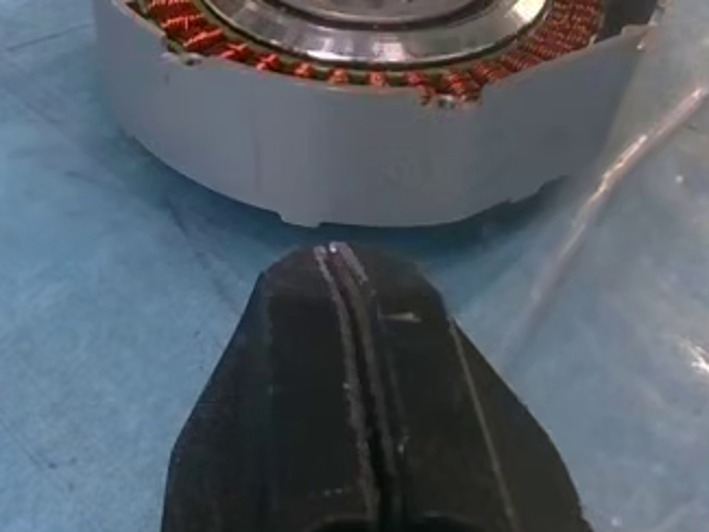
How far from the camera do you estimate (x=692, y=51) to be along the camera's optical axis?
0.183 meters

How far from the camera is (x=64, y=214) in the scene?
0.445ft

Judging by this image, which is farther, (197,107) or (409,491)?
(197,107)

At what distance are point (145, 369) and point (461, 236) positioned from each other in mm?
55

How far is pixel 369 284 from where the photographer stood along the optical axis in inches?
3.32

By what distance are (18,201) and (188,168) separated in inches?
1.22

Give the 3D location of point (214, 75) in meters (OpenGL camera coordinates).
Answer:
(-0.019, 0.026, -0.117)

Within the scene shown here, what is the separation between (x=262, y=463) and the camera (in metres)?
0.063

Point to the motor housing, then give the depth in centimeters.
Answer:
(347, 153), 12.1 centimeters

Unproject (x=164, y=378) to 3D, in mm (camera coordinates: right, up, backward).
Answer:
(-26, -16, -117)

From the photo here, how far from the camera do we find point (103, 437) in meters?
0.110

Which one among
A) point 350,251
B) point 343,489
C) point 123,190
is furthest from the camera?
point 123,190

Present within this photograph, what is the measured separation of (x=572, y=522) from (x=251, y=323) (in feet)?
0.106

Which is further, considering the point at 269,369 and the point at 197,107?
the point at 197,107

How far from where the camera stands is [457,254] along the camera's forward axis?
13.9 centimetres

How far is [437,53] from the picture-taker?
0.129 m

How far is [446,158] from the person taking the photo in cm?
12.2
